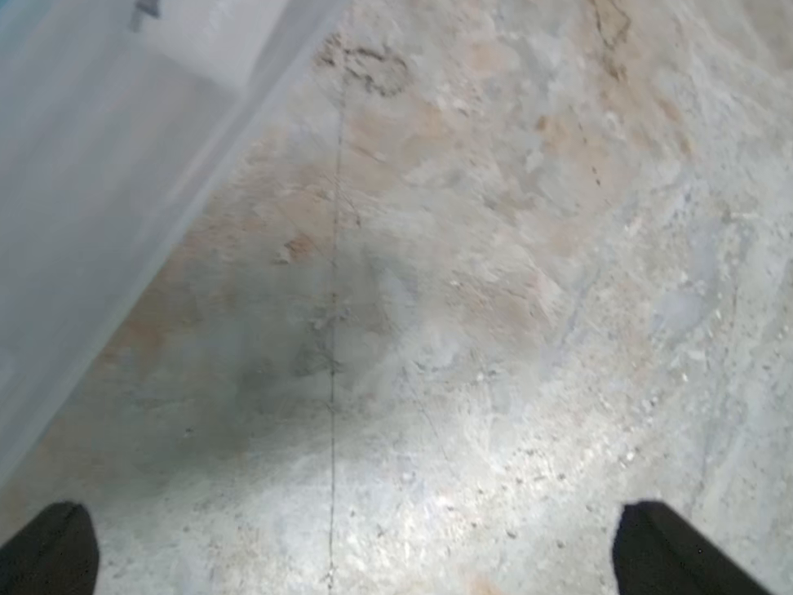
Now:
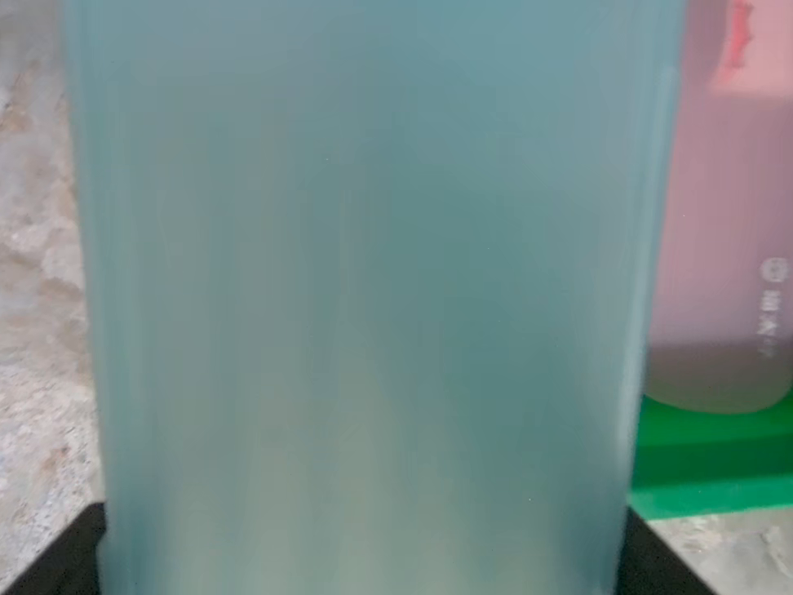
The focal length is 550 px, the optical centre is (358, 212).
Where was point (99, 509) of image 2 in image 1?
moved
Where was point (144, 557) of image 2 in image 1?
moved
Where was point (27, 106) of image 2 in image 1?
out of view
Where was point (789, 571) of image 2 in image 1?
out of view
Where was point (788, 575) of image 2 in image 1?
out of view
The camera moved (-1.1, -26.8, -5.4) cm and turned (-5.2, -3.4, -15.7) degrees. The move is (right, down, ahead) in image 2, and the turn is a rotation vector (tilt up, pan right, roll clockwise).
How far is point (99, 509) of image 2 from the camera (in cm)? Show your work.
Match in image 1: it moved, so can't triangulate
Depth by eye ≈ 7.3 cm
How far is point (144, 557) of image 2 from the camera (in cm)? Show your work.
Match in image 1: it moved, so can't triangulate
Depth by eye ≈ 7.2 cm
